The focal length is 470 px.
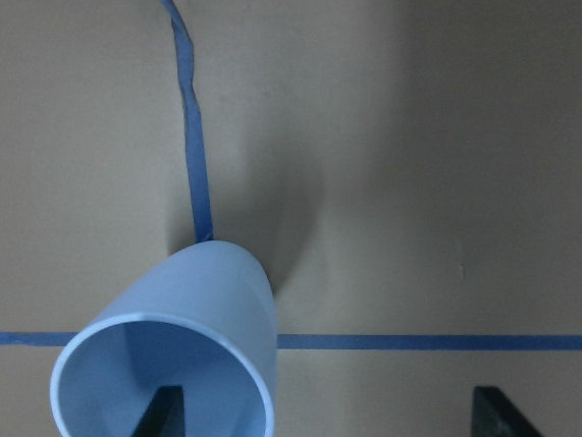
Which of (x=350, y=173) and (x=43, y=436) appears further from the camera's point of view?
(x=43, y=436)

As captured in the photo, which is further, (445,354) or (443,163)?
(445,354)

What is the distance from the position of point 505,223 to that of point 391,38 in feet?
0.354

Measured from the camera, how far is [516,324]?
0.843 ft

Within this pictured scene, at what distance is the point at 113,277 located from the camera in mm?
263

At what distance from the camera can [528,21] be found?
20.9 centimetres

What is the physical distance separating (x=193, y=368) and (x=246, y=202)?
3.39 inches

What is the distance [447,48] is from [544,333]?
162mm

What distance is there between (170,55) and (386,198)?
126mm

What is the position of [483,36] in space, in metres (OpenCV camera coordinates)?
(0.086, -0.082, 0.212)

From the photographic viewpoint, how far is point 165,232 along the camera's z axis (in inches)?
9.94

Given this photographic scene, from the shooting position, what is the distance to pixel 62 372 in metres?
0.159

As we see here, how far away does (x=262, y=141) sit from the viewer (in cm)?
23.4

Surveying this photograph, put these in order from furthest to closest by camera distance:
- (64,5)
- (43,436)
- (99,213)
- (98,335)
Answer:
(43,436)
(99,213)
(64,5)
(98,335)

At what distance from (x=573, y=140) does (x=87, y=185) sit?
243mm

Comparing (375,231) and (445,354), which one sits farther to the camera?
(445,354)

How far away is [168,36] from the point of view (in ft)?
0.724

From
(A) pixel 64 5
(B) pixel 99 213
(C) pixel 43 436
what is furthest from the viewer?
(C) pixel 43 436

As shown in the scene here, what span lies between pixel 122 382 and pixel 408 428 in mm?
175

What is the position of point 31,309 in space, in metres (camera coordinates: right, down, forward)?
(-0.151, 0.053, 0.273)

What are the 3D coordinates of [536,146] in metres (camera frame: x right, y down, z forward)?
(0.118, -0.035, 0.226)

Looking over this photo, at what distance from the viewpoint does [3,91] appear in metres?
0.234

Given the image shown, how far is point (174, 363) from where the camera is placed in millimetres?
223
